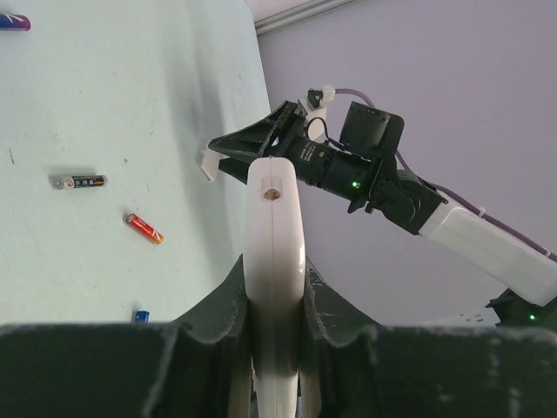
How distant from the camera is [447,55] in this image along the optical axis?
767mm

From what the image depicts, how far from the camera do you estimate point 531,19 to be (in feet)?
2.355

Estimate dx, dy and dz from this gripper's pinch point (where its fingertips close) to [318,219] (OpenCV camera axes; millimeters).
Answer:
(95, 3, 713)

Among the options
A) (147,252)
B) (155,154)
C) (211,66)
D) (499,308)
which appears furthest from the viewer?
(211,66)

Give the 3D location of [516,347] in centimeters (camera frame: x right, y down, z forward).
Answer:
(2.3, 1.3, 3.3)

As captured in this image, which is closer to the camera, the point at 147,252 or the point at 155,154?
the point at 147,252

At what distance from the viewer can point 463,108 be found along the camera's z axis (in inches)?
29.88

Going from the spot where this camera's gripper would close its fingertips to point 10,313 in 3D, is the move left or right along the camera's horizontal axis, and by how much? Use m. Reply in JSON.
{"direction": "left", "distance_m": 0.161}

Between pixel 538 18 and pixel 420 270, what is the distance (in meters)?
0.592

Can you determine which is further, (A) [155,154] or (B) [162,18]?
(B) [162,18]

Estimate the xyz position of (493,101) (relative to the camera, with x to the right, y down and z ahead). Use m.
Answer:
(0.467, -0.242, 0.740)

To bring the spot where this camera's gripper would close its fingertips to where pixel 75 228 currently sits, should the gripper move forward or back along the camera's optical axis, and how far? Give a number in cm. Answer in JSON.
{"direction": "forward", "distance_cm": 10.7}

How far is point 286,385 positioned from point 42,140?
245 millimetres

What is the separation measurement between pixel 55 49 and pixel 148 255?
0.189 meters

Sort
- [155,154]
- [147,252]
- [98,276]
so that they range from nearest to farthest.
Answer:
[98,276] → [147,252] → [155,154]

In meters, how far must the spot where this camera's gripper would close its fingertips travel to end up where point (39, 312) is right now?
0.176

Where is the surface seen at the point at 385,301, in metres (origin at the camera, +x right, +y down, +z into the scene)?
(0.250, 0.217, 0.819)

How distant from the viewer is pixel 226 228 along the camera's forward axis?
493 mm

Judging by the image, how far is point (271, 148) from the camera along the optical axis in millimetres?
441

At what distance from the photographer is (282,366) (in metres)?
0.107

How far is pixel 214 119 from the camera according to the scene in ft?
1.710

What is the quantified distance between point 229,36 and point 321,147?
36.5 centimetres

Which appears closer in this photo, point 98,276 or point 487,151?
point 98,276

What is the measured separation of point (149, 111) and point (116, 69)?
0.173 feet

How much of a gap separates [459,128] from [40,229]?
2.634 ft

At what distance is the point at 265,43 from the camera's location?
2.937ft

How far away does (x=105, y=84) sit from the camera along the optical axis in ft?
1.038
